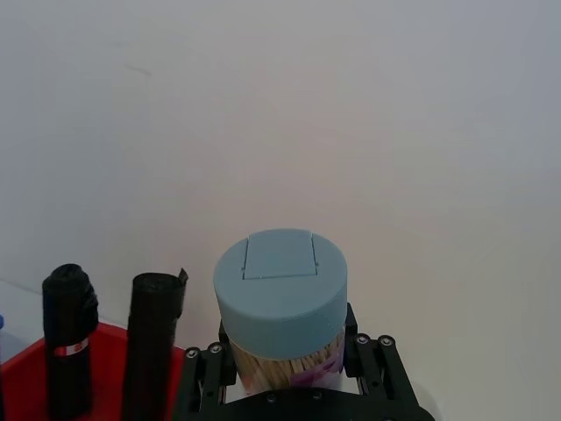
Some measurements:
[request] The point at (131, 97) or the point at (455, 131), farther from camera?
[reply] The point at (131, 97).
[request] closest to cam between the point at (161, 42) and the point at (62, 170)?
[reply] The point at (161, 42).
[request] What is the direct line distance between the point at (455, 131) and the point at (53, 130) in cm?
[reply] 48.4cm.
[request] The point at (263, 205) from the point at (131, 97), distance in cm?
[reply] 20.5cm.
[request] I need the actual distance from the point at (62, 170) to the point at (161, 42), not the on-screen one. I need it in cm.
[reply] 22.3cm.
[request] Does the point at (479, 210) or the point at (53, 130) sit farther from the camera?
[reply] The point at (53, 130).
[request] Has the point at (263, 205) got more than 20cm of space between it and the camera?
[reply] Yes.
